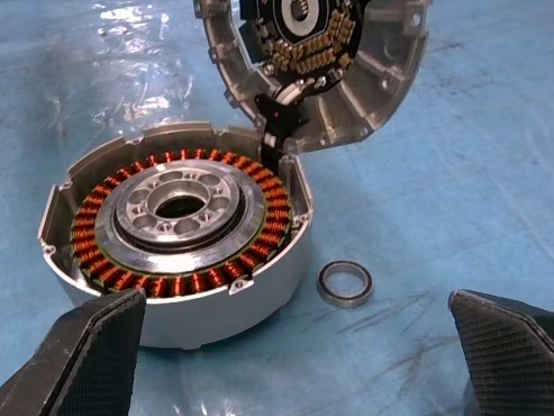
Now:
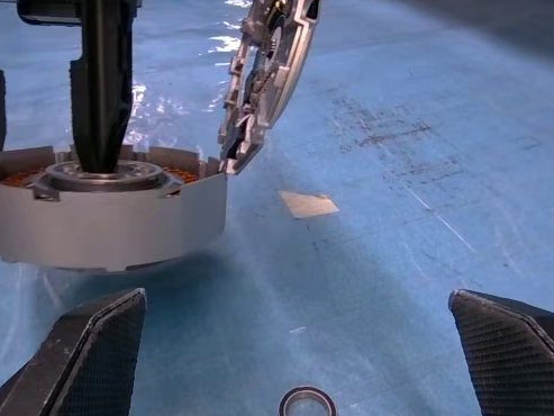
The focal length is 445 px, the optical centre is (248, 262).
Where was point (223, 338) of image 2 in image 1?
hidden
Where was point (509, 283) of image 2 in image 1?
[538, 178]
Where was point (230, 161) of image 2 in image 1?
moved
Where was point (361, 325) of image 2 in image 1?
[393, 212]
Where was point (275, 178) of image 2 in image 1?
hidden
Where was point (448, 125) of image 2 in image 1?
[479, 41]
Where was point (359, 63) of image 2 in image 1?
out of view
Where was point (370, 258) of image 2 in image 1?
[401, 157]
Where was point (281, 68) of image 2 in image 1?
moved
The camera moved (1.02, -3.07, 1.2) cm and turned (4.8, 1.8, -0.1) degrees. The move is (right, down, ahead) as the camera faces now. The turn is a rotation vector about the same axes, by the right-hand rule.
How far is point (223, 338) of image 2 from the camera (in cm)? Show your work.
Same point in image 1: hidden, so can't triangulate
Depth ≈ 17.8 cm
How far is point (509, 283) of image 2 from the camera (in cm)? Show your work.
Same point in image 1: (538, 178)
Lens distortion: small
Corrected for the turn = (538, 178) rotated by (-4.8, -1.8, 0.1) degrees = (515, 218)
Disparity in y = 218 - 283 = -65 px
Pixels from centre = 218 - 262 = -44 px
Depth = (focal length · move down - pixels from centre · move ahead) / disparity = (445 · (-3.07) - (-44) · 1.2) / (-65) = (-1366.15 - (-52.8)) / (-65) = -1313.35 / (-65) = 20.2 cm
